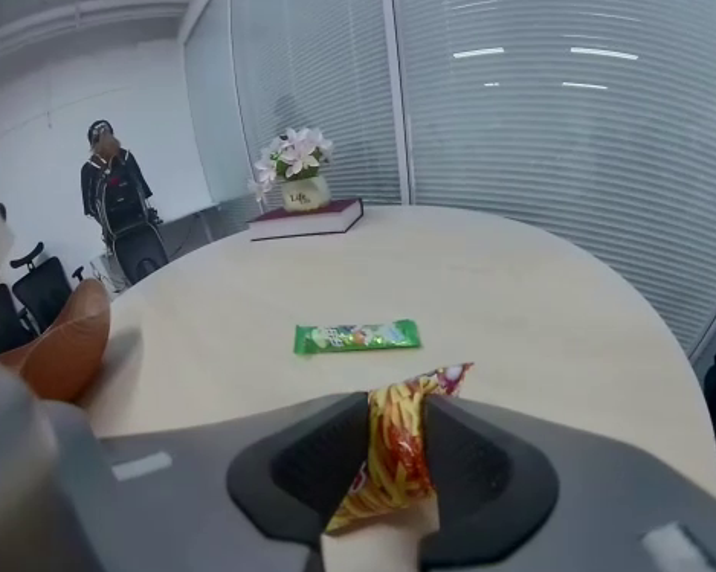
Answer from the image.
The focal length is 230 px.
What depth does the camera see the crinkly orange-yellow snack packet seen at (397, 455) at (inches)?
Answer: 3.7 in
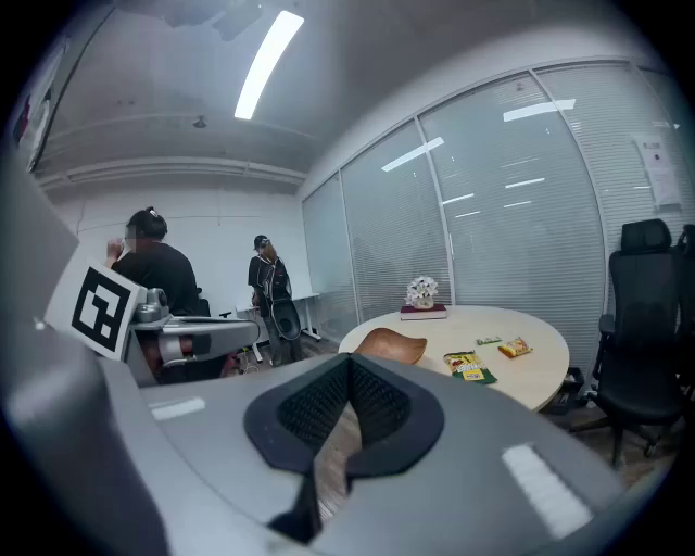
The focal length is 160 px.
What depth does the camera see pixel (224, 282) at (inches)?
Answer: 78.9 in
